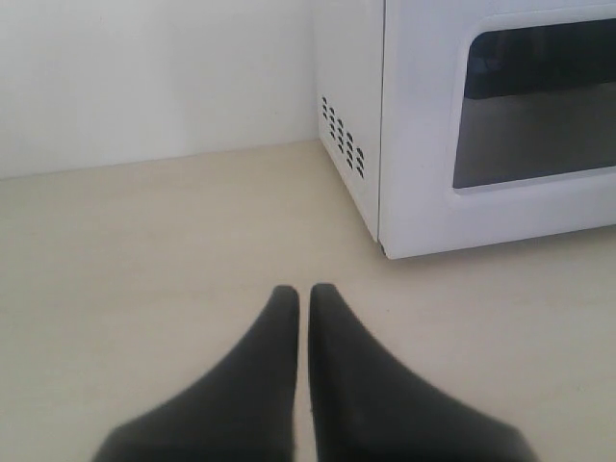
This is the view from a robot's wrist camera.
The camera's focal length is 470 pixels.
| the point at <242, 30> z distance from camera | 574 mm |
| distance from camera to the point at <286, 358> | 81 mm |
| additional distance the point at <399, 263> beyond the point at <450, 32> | 121 mm |
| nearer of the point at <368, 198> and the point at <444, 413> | the point at <444, 413> |
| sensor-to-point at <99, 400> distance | 328 mm |
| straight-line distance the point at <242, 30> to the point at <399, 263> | 342 mm |
